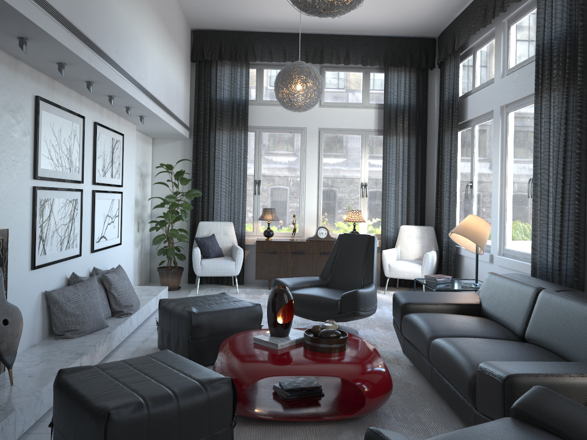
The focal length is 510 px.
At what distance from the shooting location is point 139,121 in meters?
5.21

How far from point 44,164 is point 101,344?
123 cm

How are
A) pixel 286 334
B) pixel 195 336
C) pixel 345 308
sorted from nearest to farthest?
pixel 286 334 → pixel 195 336 → pixel 345 308

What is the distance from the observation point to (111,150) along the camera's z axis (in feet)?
15.2

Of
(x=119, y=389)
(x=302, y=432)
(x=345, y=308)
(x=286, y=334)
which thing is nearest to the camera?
(x=119, y=389)

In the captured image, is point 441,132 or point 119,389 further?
point 441,132

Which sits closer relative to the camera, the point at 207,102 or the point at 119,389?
the point at 119,389

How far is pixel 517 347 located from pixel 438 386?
0.47 metres

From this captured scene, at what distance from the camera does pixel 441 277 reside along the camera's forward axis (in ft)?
14.8

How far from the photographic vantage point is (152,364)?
2.21m

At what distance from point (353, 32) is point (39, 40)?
15.5 ft

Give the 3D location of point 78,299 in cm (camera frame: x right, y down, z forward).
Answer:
(-147, 69, 348)

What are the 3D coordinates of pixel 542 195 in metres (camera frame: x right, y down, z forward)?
(1.94, -0.04, 3.97)

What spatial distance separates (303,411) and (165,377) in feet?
2.90

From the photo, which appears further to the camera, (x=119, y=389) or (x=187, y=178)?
(x=187, y=178)

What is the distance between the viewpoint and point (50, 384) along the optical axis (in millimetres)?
2582

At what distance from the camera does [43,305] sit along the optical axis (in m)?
3.34

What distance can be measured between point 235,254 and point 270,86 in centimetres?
232

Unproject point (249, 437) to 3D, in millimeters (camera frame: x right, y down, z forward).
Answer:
(-202, 1099, 2341)

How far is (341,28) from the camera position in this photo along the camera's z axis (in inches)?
254

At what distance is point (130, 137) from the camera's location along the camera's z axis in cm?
531

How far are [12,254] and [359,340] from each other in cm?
208

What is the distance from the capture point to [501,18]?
16.6 ft
